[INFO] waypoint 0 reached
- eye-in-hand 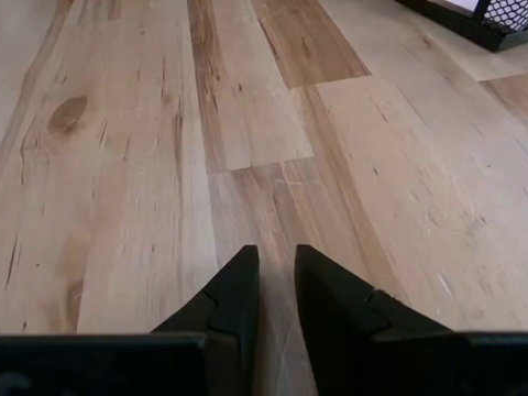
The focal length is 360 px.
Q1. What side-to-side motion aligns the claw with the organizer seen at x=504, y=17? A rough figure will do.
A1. right: 121 mm

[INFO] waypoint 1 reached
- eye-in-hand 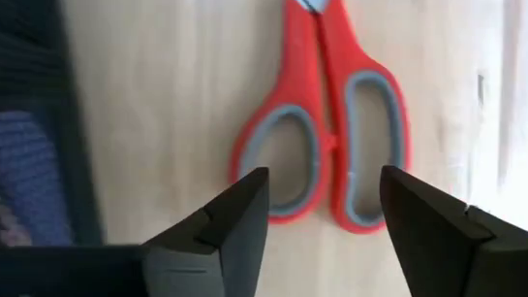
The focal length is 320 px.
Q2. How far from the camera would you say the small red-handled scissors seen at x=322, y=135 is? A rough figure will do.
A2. roughly 125 mm

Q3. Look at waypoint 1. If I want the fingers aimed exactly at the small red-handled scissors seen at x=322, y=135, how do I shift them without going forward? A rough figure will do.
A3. left: 1 mm, then up: 8 mm

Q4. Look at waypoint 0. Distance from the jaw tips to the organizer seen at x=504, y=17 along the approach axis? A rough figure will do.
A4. roughly 107 mm

